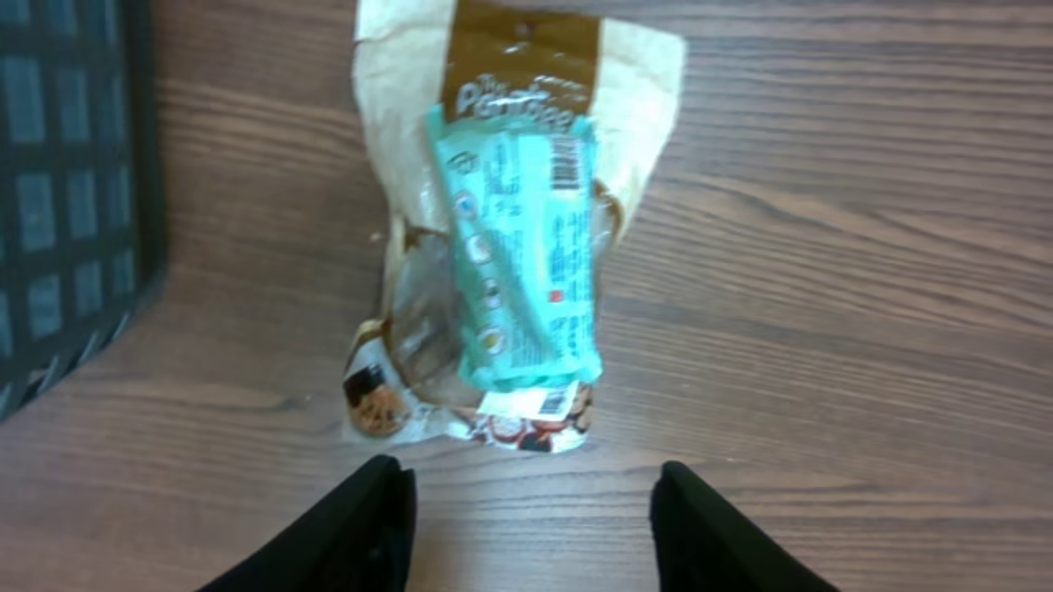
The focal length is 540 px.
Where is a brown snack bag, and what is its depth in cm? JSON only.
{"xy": [487, 60], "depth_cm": 23.7}
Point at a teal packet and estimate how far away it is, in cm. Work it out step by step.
Position in the image: (517, 170)
Endpoints: (511, 115), (518, 388)
Size in pixels = sqrt((518 - 511)^2 + (388 - 115)^2) = 273 px
Real size ≈ 11.9 cm
Distance = focal length * real size / size in pixels = 540 * 11.9 / 273 = 23.5 cm
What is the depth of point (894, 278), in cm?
29.4
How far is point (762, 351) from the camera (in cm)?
30.5
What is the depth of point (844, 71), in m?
0.263
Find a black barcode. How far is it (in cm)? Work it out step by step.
Position in the image: (565, 145)
Endpoints: (565, 137), (565, 189)
Size in pixels = 189 - 137 = 52 px
Real size ≈ 2.3 cm
Distance = focal length * real size / size in pixels = 540 * 2.3 / 52 = 23.9 cm
